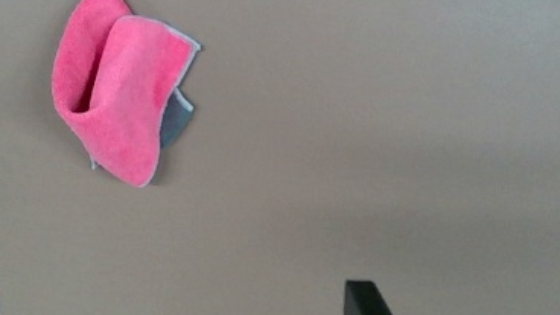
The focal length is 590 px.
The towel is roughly 14.0 cm across.
